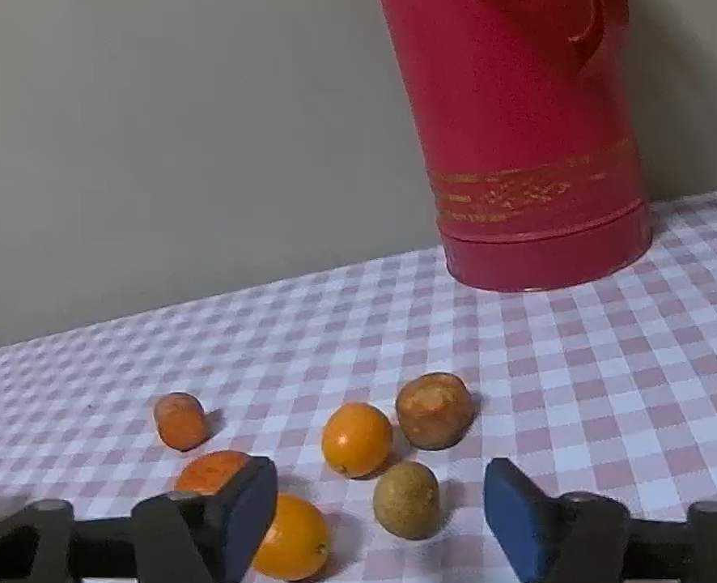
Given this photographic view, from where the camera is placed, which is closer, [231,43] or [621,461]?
[621,461]

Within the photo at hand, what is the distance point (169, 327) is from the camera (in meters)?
0.499

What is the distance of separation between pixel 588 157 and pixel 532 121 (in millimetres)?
41

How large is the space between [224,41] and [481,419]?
387mm

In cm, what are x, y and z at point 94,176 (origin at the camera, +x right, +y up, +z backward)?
(-26.2, 11.7, -55.2)

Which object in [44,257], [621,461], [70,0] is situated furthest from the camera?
[44,257]

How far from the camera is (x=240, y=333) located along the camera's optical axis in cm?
44.3

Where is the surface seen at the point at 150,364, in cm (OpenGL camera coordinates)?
(-15.8, -5.4, -43.9)

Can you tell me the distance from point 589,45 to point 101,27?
429 mm

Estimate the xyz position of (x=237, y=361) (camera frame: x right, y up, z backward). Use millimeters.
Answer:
(-82, -47, -401)

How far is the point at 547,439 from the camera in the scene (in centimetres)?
23.9

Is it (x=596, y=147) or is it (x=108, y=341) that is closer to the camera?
(x=596, y=147)

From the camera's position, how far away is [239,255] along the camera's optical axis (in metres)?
0.557

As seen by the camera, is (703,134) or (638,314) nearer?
(638,314)

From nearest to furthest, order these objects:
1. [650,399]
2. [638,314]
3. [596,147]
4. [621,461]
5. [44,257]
[621,461]
[650,399]
[638,314]
[596,147]
[44,257]

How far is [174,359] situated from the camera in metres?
0.433

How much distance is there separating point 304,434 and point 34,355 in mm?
395

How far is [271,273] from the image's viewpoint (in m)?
0.559

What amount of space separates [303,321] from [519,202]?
0.572 feet

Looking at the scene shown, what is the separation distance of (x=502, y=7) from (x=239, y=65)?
262 mm

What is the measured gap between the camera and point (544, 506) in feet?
0.298

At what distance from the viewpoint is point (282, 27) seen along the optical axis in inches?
18.40

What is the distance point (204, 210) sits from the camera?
1.793 feet
